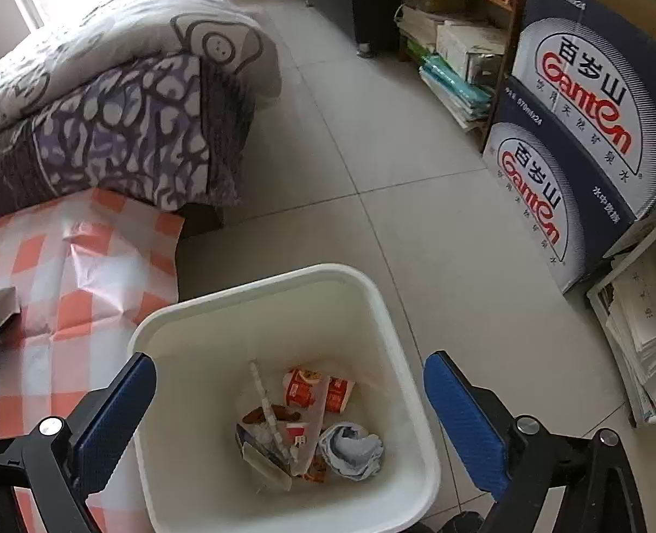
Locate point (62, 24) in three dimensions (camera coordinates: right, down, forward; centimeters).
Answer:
(-96.3, -92.9, 69.6)

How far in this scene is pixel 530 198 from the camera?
0.565 metres

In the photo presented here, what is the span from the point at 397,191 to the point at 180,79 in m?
0.460

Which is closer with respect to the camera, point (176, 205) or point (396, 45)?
point (176, 205)

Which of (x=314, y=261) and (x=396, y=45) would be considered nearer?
(x=314, y=261)

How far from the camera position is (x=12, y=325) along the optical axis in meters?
0.261

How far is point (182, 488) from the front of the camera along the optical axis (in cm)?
23.4

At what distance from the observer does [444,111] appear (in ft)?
2.627

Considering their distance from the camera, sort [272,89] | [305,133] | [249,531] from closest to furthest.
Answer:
[249,531] → [272,89] → [305,133]

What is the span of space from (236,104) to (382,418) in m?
0.475

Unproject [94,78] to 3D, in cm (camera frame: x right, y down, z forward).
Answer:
(-33.5, -28.2, 34.5)

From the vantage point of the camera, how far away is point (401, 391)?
236 millimetres

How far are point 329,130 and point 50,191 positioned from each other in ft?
2.051

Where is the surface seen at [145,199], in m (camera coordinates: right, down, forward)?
(-0.273, -0.102, 0.443)

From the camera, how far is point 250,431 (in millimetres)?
423

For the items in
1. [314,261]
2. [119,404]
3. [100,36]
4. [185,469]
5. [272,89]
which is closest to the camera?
[119,404]

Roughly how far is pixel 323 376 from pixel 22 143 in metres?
0.588

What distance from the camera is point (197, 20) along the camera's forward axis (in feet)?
1.205

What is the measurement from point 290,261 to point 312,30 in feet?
3.580

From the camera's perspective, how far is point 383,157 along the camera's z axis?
71.7cm

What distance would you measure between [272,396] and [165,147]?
0.374m

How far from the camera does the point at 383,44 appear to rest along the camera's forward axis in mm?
912
